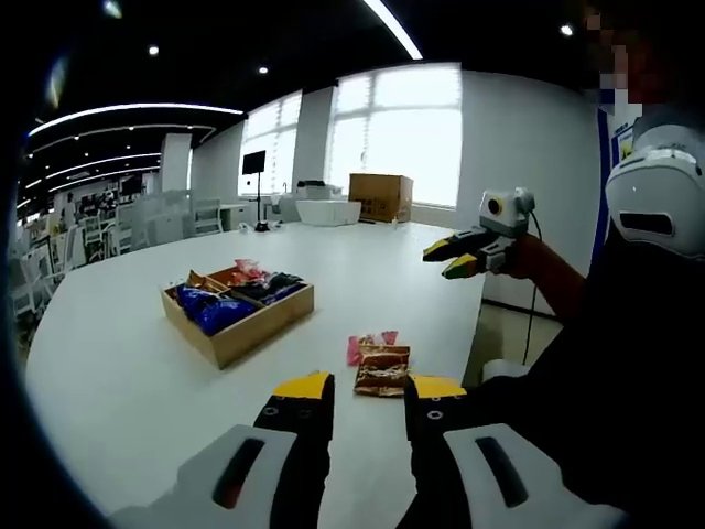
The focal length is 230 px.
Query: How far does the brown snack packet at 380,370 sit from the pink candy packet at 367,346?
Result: Close to 3.9 centimetres.
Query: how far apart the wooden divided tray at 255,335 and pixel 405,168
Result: Best guess: 249.3 centimetres.
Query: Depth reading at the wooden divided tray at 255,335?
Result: Somewhere near 27.0 centimetres.
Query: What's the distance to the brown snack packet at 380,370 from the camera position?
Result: The brown snack packet at 380,370 sits about 24.4 centimetres away.
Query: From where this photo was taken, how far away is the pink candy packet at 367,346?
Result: Roughly 27.4 centimetres from the viewpoint.
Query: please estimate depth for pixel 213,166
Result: It's roughly 424.4 centimetres from the lens.
